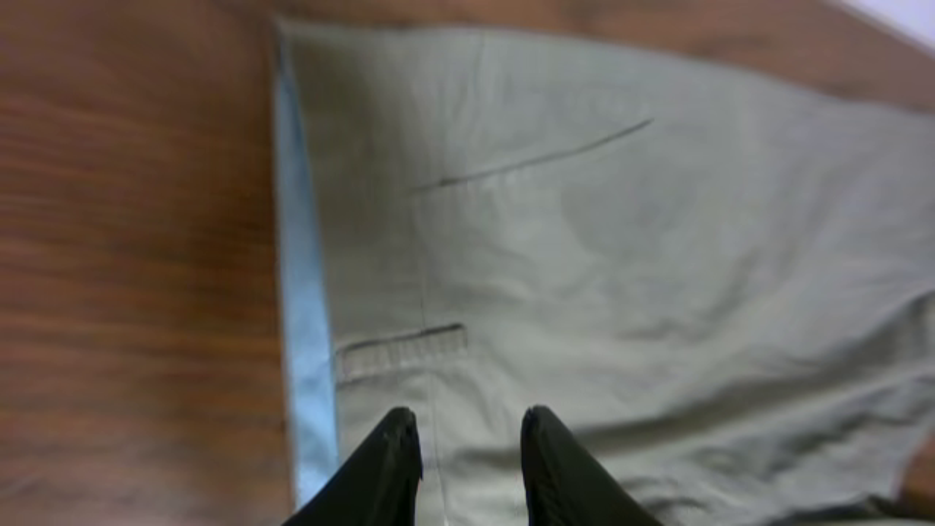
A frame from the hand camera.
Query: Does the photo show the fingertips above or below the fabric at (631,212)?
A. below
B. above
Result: A. below
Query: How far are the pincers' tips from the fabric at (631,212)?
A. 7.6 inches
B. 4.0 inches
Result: A. 7.6 inches
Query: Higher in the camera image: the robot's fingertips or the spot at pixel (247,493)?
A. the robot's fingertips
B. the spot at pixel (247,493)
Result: A. the robot's fingertips
